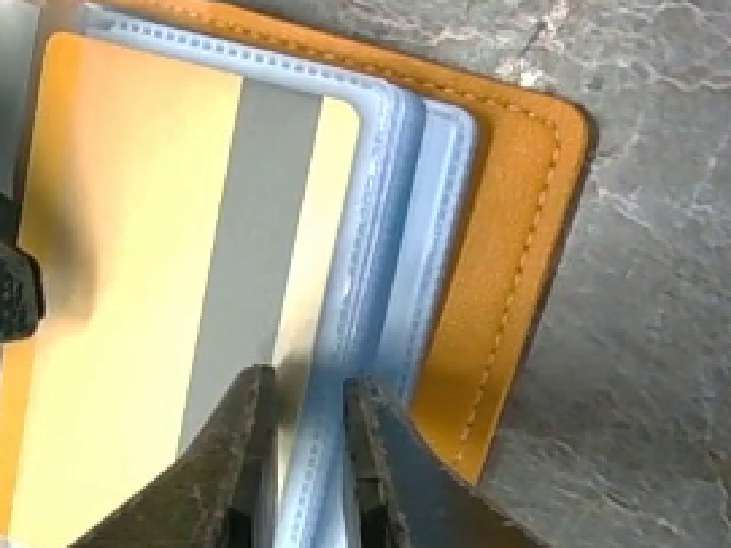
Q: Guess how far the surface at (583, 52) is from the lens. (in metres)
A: about 0.141 metres
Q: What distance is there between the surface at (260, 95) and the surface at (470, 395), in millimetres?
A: about 52 millimetres
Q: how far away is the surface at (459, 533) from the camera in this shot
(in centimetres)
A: about 9.0 centimetres
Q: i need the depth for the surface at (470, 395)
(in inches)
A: about 6.0 inches
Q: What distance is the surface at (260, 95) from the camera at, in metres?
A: about 0.148 metres
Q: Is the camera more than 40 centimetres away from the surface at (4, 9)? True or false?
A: false
